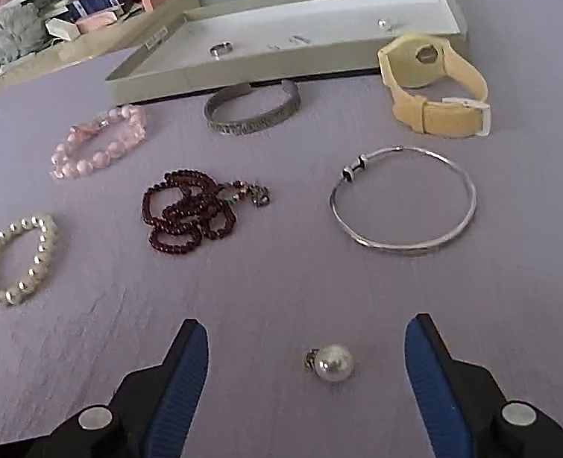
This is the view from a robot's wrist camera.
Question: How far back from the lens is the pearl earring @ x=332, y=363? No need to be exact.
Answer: 0.15m

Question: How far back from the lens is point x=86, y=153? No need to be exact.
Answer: 0.33m

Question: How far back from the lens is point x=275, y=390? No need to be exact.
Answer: 0.16m

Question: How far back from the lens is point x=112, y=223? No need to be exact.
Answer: 0.25m

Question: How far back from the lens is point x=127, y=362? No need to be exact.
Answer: 0.18m

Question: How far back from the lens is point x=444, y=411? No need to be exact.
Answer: 0.08m

